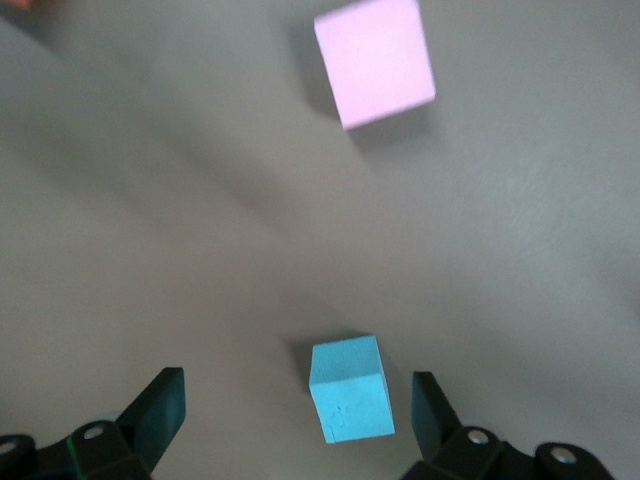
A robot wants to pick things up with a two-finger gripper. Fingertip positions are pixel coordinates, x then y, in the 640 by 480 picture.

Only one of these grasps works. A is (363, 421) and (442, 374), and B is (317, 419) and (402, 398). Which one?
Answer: B

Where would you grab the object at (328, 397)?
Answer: [[308, 392], [399, 378]]

